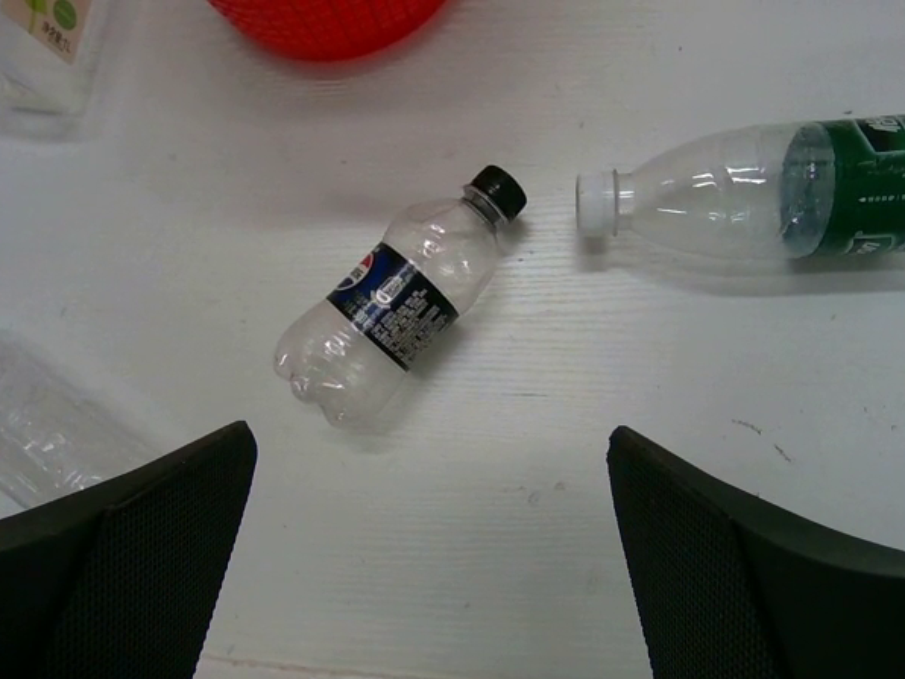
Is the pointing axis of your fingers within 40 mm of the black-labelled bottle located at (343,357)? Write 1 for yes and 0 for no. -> 0
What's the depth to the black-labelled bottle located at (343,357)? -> 289 mm
